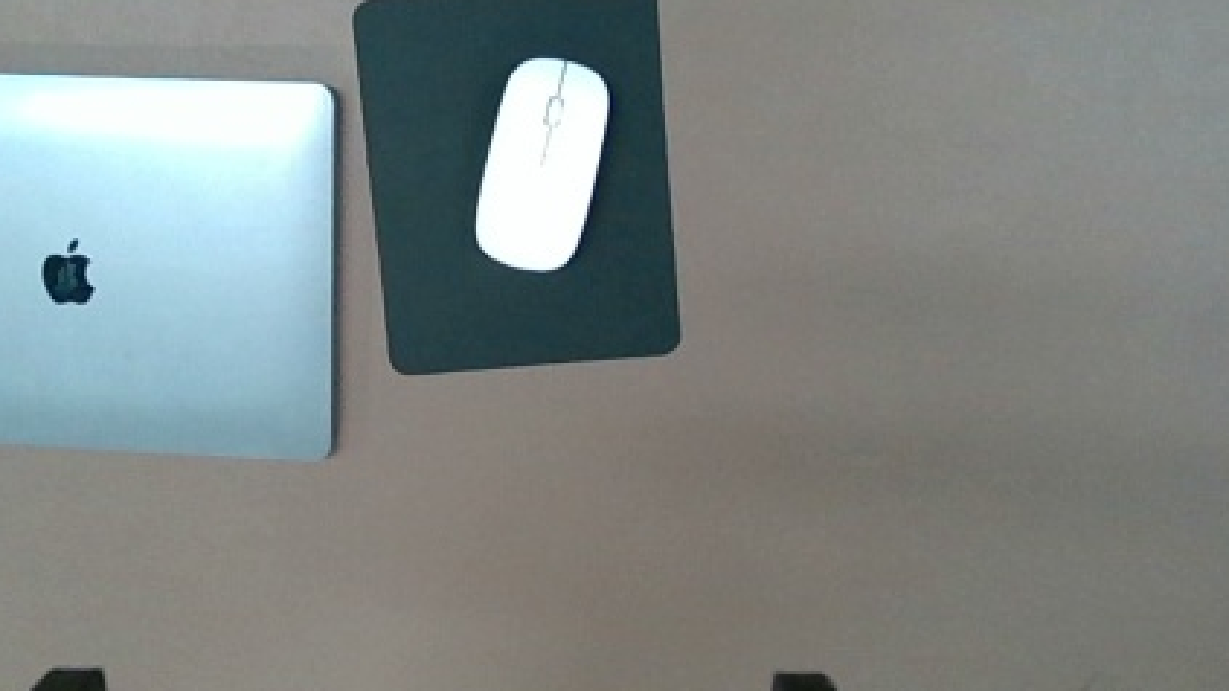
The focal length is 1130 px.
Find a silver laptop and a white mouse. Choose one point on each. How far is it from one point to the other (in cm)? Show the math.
Silver laptop: at (65, 262), depth ≈ 63.3 cm
White mouse: at (553, 105), depth ≈ 59.1 cm
Difference across the image ≈ 28.5 cm
Depth difference = 63.3 - 59.1 = 4.2 cm
Total distance = sqrt(difference across the image^2 + depth difference^2) = sqrt(28.5^2 + 4.2^2) = 28.8 cm
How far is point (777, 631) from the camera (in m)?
0.66
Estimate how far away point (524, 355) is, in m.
0.64
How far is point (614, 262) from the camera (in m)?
0.63
